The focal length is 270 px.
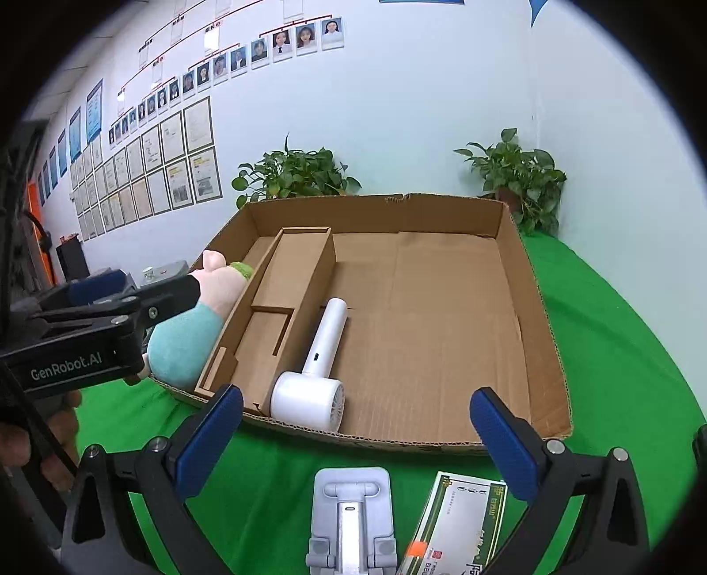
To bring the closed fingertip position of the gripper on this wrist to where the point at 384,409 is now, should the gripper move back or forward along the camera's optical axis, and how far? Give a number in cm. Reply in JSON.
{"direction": "forward", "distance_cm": 12.2}

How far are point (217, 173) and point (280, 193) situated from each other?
66.9 cm

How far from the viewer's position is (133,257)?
70.35 inches

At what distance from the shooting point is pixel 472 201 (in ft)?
1.212

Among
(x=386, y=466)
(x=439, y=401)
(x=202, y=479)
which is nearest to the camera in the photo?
(x=202, y=479)

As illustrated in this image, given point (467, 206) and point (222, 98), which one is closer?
point (467, 206)

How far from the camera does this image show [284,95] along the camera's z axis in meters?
0.988

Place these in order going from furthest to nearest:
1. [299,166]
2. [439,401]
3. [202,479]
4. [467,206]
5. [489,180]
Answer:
[299,166] > [489,180] > [467,206] > [439,401] > [202,479]

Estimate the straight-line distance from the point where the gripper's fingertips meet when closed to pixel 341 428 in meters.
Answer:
0.142

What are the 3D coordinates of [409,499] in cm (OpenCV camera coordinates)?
(4.5, 16.3, 18.0)

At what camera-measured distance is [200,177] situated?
1314 millimetres

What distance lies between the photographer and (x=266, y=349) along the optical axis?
28.1 centimetres

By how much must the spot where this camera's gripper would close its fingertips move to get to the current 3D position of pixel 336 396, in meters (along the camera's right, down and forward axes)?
(-0.018, 0.045, 0.097)

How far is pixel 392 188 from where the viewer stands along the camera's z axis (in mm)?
1154

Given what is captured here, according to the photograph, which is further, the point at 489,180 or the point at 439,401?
the point at 489,180

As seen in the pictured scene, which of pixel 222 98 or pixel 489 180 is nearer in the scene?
pixel 489 180

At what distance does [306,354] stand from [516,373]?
0.760 feet

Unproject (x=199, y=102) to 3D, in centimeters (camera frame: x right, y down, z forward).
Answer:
(-90.4, -116.0, 104.5)

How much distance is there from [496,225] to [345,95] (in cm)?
101.4

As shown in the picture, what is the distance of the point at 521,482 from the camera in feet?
0.186

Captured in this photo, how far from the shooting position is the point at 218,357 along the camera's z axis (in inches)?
9.92

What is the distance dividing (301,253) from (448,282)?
0.657 ft

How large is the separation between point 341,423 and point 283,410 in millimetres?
63

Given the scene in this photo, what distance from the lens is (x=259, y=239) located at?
0.493m

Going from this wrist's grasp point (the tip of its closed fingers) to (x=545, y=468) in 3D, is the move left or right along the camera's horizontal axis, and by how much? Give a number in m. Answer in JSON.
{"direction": "right", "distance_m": 0.053}

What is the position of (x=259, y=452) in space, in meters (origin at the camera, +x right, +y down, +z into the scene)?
(-0.095, 0.146, 0.227)

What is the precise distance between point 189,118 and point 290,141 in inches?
29.40
